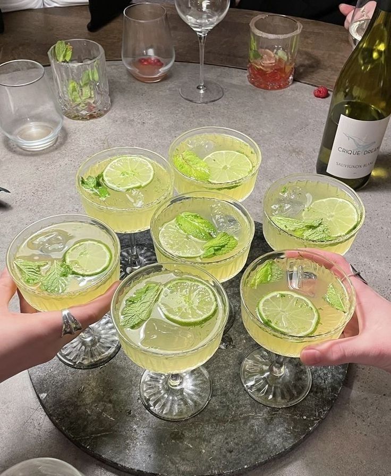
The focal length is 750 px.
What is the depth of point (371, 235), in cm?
87.1
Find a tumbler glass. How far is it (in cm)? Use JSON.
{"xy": [82, 81], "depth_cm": 99.7}
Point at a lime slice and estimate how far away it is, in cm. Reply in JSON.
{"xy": [288, 313], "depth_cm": 66.1}
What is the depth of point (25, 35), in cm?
115.6
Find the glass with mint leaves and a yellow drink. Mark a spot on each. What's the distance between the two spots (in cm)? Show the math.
Glass with mint leaves: pixel (171, 334), depth ≈ 64.3 cm
Yellow drink: pixel (305, 287), depth ≈ 68.8 cm
Gap in the image plane ≈ 12.6 cm
Depth gap = 68.8 − 64.3 = 4.5 cm
Straight-line distance = √(gap in the image plane² + depth gap²) = √(12.6² + 4.5²) = 13.4 cm
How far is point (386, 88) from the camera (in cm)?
89.2
